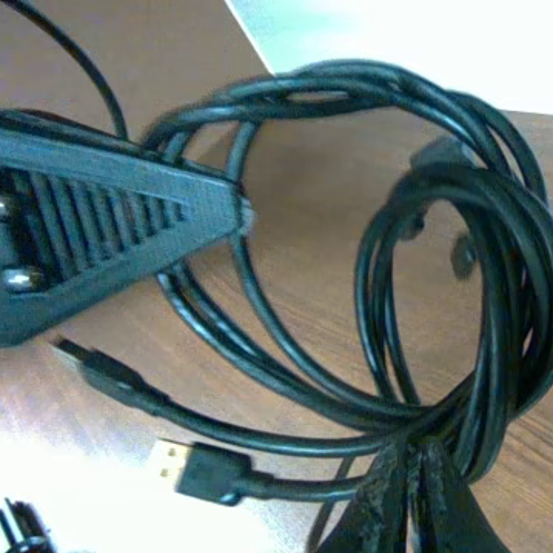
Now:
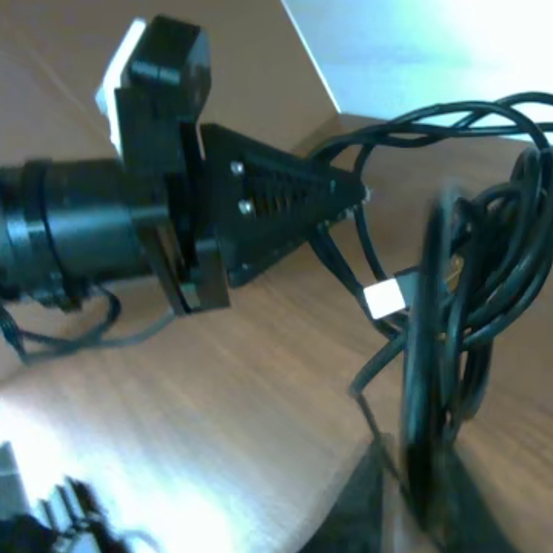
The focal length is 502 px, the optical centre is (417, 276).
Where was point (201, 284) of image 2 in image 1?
moved
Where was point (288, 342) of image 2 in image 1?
hidden
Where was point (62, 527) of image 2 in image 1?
[0, 552]
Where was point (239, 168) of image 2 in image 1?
moved
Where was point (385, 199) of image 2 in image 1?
[331, 176]
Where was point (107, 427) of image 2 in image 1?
[48, 439]
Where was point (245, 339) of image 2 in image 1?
[191, 335]
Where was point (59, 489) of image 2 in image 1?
out of view
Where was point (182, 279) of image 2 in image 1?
moved
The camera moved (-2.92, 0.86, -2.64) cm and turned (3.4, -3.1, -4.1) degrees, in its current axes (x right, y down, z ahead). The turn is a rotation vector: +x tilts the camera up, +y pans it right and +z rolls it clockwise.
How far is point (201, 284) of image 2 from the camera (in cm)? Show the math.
Match in image 1: it moved, so can't triangulate
Depth by eye: about 23.1 cm
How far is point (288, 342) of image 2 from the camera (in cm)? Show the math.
Match in image 1: hidden, so can't triangulate
Depth by eye: about 64.5 cm
